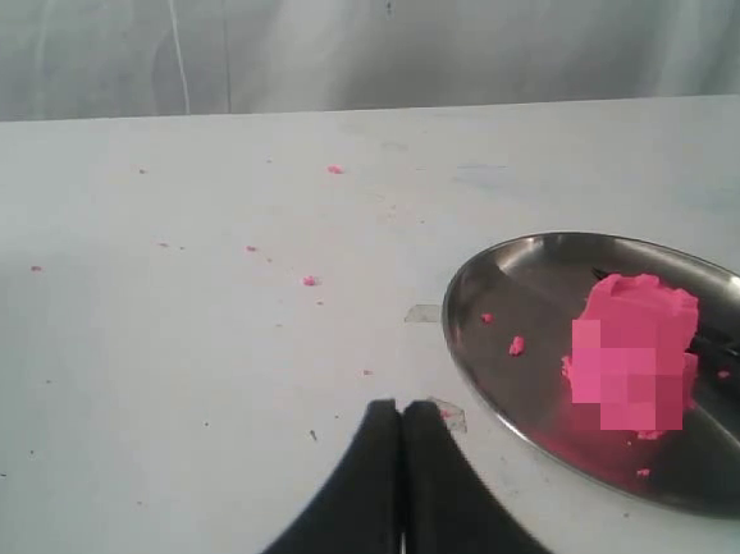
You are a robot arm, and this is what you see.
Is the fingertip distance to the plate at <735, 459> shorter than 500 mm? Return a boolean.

True

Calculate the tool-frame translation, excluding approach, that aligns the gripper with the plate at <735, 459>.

Right 180 mm, down 138 mm

